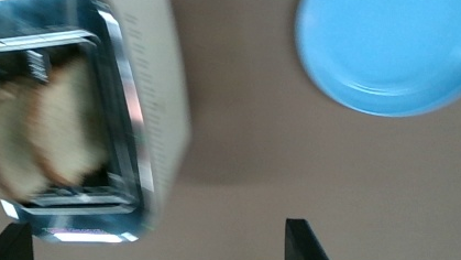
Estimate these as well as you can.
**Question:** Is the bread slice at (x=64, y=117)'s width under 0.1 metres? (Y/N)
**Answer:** Y

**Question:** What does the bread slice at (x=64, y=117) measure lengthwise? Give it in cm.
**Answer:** around 9.8 centimetres

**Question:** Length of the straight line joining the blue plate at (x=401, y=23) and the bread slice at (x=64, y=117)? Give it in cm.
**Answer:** around 35.6 centimetres

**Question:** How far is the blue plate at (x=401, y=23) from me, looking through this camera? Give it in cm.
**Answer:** around 45.3 centimetres

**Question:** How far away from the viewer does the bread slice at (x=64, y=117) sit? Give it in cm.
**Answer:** around 34.1 centimetres

